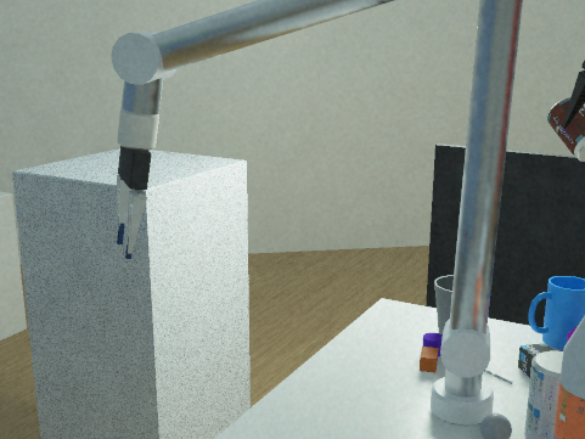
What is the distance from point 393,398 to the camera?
1039 millimetres

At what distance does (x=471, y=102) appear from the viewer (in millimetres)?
888

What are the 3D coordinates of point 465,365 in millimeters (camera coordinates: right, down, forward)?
(224, 189, 946)

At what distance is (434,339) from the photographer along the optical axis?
116.4 cm

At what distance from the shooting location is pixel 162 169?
199.8 cm

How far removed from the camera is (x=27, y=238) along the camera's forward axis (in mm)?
1999

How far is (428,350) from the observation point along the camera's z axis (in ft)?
3.726

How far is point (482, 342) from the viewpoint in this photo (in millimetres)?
933

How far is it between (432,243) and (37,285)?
1064 mm

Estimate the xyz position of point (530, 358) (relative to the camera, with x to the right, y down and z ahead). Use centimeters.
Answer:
(35.7, 20.8, 108.7)

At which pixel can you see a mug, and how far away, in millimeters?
[562, 308], 1175 millimeters

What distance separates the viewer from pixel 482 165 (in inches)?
34.98
